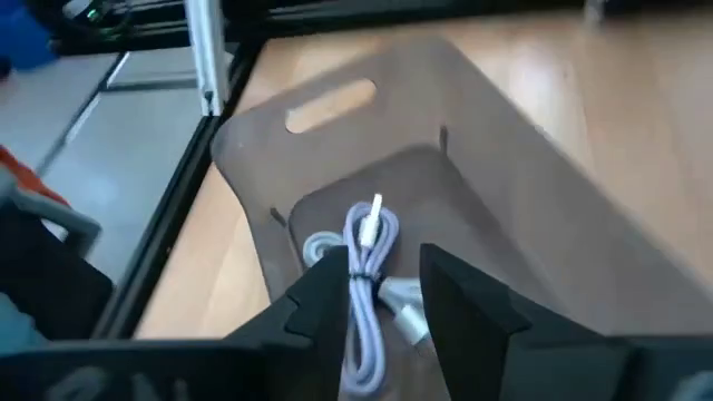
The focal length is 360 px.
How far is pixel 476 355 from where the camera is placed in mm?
70

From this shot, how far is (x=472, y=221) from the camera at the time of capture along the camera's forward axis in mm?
220

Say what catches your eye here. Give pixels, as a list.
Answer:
- tray (535, 145)
- white USB-C cable (368, 251)

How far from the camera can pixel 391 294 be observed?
19.6 centimetres

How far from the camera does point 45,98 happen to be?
191.7 cm

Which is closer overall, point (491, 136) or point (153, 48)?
point (491, 136)

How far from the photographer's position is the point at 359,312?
0.183 metres

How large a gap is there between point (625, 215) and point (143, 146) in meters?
1.691

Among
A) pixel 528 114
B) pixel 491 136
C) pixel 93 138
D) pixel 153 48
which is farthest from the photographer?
pixel 93 138

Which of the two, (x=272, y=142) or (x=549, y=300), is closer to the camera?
(x=549, y=300)

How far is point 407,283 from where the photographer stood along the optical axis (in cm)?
20.2

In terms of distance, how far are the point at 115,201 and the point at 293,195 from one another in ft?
4.700

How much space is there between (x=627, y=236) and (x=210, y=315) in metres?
0.251

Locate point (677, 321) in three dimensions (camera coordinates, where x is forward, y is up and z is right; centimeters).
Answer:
(17.1, -5.8, 15.4)

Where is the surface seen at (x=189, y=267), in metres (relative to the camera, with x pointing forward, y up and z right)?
(0.254, -0.048, -0.117)

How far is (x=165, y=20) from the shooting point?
415 millimetres

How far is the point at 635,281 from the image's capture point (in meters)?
0.185

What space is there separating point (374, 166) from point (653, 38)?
0.226m
